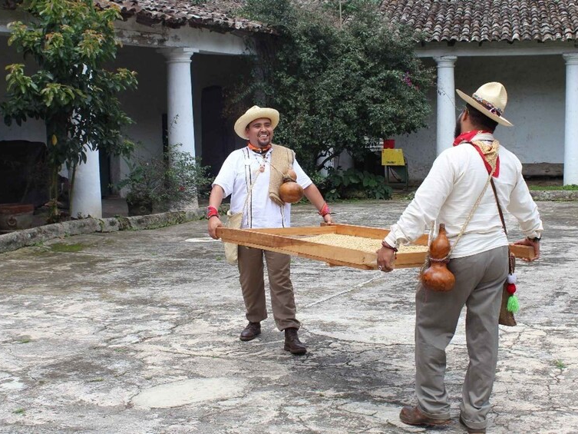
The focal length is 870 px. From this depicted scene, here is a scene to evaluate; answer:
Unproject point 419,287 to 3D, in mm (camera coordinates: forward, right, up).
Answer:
(4143, 624, -338)

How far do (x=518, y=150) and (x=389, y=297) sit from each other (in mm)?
13517

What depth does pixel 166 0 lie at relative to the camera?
14035 mm

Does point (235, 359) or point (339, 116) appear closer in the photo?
point (235, 359)

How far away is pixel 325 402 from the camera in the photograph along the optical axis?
4516mm

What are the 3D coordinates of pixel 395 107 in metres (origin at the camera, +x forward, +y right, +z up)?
(15.85, 1.95, 2.01)

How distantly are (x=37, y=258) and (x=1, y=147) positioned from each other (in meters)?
4.55

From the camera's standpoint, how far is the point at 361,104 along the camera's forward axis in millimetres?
15928

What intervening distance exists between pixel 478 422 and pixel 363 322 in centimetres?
237

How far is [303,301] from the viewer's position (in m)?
7.13

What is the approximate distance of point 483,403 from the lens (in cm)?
401

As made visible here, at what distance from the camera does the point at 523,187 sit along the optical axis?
4221 millimetres

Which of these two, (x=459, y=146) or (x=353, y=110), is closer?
(x=459, y=146)

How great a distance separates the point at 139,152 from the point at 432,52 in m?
6.31

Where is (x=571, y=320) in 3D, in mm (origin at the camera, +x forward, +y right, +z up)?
(6214, 2037, -747)

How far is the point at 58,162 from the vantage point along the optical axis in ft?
36.7

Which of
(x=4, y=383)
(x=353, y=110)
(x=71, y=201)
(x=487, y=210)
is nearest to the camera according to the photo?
(x=487, y=210)

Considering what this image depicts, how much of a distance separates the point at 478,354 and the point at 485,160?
2.95 feet

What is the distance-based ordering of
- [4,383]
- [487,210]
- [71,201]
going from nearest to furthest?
[487,210], [4,383], [71,201]

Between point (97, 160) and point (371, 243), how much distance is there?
8288 mm

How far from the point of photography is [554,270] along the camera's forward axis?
8.44 meters

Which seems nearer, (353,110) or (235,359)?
(235,359)

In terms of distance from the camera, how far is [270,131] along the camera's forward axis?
5694 millimetres
